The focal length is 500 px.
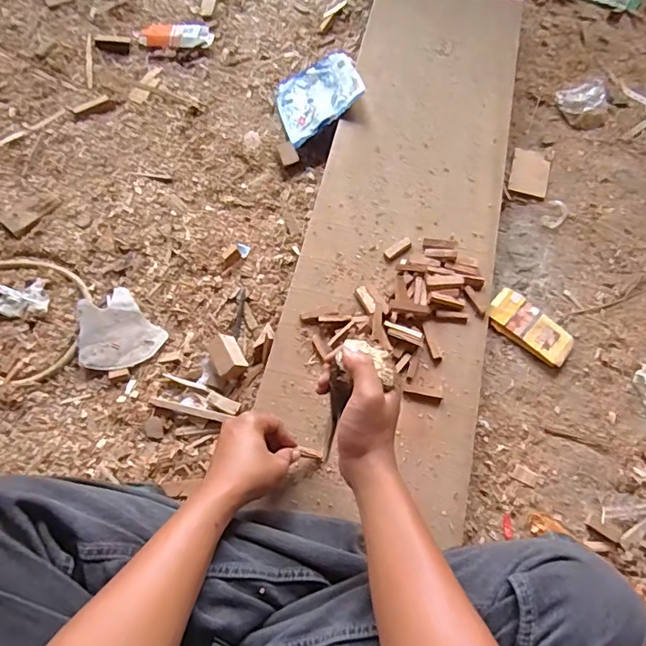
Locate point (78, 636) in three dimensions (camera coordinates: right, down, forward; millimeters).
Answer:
(-168, 216, 347)

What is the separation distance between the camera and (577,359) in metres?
0.710

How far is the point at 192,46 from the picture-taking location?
0.982 metres

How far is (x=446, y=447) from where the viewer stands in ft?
2.056

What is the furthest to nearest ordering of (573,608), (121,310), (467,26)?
(467,26), (121,310), (573,608)

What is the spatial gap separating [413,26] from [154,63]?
492 mm

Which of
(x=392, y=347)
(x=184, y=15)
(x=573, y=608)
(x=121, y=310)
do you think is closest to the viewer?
(x=573, y=608)

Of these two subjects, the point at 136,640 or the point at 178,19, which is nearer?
the point at 136,640

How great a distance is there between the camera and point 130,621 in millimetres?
368

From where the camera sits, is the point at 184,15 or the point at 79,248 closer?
the point at 79,248

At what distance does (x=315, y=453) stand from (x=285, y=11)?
0.910m

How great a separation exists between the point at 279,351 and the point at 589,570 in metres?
0.421

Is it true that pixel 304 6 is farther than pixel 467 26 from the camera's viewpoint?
Yes

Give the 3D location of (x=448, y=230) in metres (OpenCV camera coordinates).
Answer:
(0.186, -0.137, 0.747)

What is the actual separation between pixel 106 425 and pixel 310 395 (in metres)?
0.288

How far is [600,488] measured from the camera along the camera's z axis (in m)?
0.640

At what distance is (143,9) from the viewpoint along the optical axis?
103.9 centimetres

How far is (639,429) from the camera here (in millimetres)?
668

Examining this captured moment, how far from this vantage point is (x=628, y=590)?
362 millimetres

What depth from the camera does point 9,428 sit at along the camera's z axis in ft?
2.231

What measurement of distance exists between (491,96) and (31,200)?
793mm

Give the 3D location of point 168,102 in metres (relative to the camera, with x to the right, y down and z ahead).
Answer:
(-0.285, -0.407, 0.927)

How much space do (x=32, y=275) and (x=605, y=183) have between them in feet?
3.047
